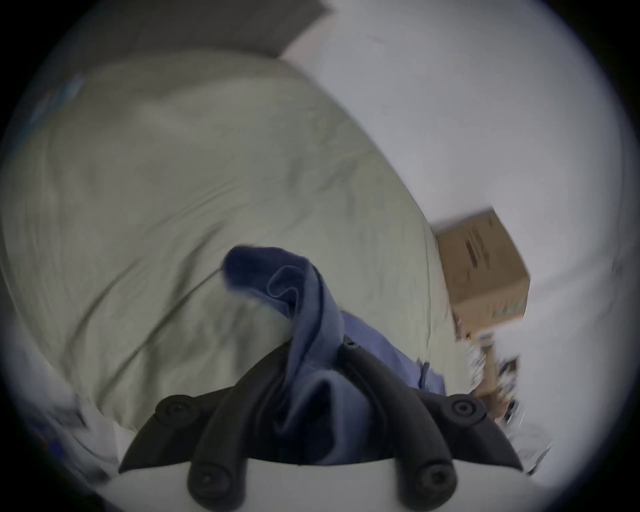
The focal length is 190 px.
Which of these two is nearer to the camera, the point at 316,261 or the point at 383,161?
the point at 316,261

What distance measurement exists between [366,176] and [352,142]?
0.17 metres

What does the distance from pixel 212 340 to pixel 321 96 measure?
89.3 centimetres

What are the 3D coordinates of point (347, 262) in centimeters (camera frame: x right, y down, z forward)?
(4.4, 0.8, 31.0)

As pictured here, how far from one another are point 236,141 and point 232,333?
0.819ft

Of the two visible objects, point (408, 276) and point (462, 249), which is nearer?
point (408, 276)

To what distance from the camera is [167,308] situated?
11.5 cm

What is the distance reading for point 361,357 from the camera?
0.256 feet

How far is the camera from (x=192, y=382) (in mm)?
106

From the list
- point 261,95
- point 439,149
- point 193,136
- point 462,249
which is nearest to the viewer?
point 193,136

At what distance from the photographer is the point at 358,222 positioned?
0.39 meters

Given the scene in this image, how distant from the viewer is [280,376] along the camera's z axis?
0.07 metres

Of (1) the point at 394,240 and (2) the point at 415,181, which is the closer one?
(1) the point at 394,240

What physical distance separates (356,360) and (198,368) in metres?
0.13

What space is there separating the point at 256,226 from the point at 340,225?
0.17 m

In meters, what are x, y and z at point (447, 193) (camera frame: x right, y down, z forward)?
(0.805, -0.405, 0.988)

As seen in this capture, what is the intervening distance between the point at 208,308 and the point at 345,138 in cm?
63.7

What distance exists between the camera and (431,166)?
35.45 inches

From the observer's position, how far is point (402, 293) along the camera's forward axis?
42.7 centimetres

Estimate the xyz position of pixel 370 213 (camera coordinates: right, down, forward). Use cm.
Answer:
(12.3, -10.8, 45.0)

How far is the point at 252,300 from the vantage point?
0.17 m

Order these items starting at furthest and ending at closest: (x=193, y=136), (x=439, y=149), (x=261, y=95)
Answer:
(x=439, y=149) → (x=261, y=95) → (x=193, y=136)

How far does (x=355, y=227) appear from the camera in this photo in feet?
1.21
